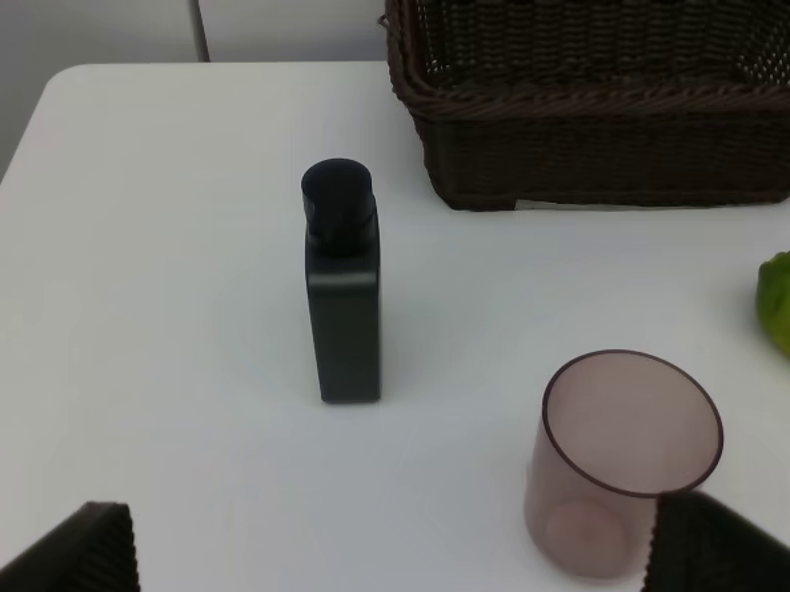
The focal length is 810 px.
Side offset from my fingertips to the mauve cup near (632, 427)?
Right by 11.0 centimeters.

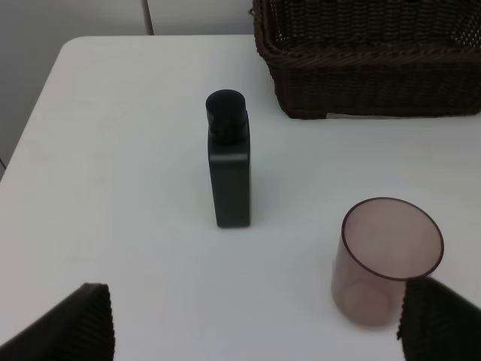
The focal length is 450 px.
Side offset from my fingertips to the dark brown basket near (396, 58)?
Right by 14.5 centimeters.

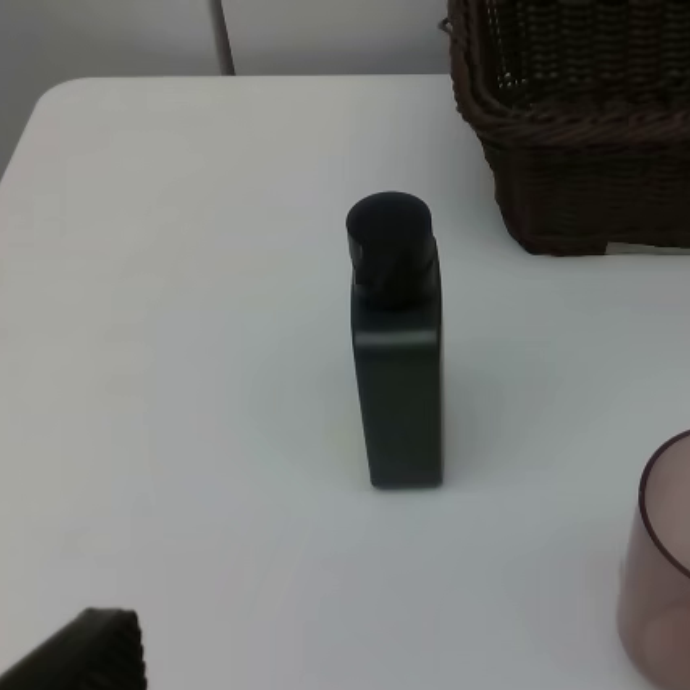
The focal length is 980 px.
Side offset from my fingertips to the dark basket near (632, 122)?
Right by 9.1 centimeters.

